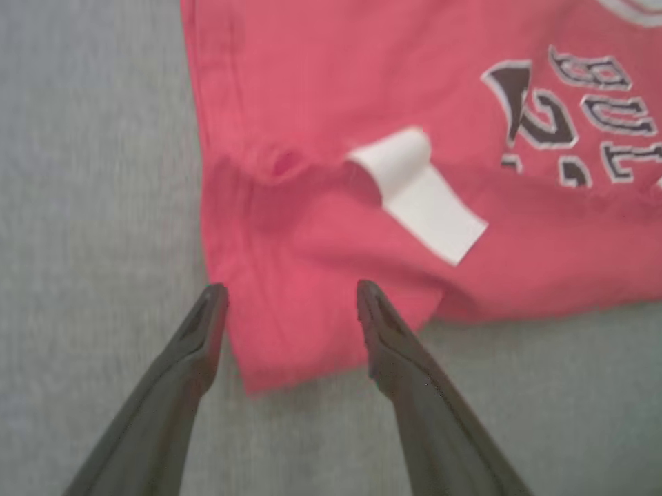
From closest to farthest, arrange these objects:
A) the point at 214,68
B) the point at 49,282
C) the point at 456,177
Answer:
the point at 49,282 < the point at 214,68 < the point at 456,177

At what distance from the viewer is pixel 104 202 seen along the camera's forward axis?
0.106 m

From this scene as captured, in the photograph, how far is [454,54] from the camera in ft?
0.644

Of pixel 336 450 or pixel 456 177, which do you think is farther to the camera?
pixel 456 177

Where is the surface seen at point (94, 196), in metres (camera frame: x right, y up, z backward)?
(-0.080, 0.018, -0.105)

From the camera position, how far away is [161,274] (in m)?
0.108

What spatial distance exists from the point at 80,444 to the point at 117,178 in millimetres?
87

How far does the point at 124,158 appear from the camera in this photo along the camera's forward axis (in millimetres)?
111

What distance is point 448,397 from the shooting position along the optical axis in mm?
69

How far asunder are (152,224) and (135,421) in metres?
0.071

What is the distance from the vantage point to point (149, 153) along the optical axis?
0.115m

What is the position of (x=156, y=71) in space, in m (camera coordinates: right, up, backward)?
(-0.067, 0.068, -0.124)

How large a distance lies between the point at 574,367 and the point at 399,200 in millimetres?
124

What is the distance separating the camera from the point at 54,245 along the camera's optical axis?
9.7 centimetres

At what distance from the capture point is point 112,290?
101 millimetres

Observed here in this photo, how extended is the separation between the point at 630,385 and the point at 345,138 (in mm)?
199

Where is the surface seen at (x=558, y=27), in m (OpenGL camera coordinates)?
(0.148, 0.144, -0.236)

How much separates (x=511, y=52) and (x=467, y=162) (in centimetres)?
8.7

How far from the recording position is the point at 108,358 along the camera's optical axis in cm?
9.7

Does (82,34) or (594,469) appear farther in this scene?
(594,469)

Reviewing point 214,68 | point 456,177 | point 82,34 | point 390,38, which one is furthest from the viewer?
point 390,38

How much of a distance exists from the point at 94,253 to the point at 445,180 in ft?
0.481

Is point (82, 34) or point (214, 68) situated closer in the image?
point (82, 34)
